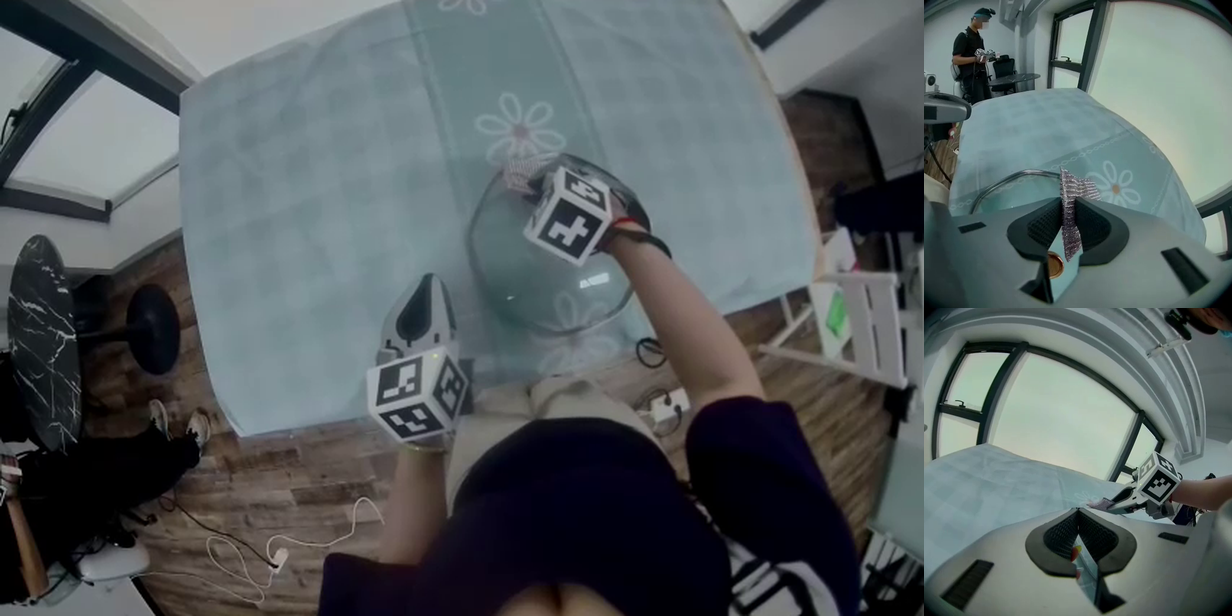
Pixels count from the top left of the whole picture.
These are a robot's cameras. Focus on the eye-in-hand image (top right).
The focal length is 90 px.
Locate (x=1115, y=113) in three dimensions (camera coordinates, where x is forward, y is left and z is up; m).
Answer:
(0.490, -0.219, 0.231)

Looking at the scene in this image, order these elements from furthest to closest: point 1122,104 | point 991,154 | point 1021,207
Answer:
1. point 1122,104
2. point 991,154
3. point 1021,207

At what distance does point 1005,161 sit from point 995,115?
0.262 m

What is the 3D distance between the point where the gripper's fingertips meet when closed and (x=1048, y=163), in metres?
0.124

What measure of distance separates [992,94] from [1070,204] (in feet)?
8.489

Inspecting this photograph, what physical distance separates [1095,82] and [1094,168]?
1.073 m

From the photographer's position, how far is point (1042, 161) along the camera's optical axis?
0.698ft

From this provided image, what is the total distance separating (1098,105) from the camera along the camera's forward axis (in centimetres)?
51.8

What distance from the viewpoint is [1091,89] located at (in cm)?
96.7

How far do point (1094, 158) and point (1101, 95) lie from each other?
0.950 metres

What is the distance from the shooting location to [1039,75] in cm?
104.6

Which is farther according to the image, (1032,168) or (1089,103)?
(1089,103)

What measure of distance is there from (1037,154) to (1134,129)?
47.8 cm

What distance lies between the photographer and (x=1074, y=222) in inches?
3.80

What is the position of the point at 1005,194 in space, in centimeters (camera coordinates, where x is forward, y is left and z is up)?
(14.4, 14.8, -8.6)

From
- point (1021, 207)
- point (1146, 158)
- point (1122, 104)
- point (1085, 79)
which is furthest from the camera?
point (1085, 79)

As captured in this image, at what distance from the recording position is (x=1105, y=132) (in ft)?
1.143

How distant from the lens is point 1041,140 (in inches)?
9.97

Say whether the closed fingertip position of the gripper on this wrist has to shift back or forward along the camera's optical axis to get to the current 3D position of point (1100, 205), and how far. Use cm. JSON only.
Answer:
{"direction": "back", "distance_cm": 2.5}

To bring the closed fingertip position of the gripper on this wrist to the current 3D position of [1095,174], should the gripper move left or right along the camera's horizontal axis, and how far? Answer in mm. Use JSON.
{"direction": "right", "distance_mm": 63}

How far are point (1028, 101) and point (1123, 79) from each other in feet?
2.682

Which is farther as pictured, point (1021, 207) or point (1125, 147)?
point (1125, 147)

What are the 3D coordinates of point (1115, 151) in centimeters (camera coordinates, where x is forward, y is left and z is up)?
(29.8, -12.7, 0.9)

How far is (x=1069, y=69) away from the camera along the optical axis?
1.000m

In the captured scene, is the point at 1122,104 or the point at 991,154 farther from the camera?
the point at 1122,104

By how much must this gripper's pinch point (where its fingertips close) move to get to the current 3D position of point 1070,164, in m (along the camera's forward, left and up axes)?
(0.122, 0.002, 0.025)

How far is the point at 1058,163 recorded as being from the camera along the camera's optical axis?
222 millimetres
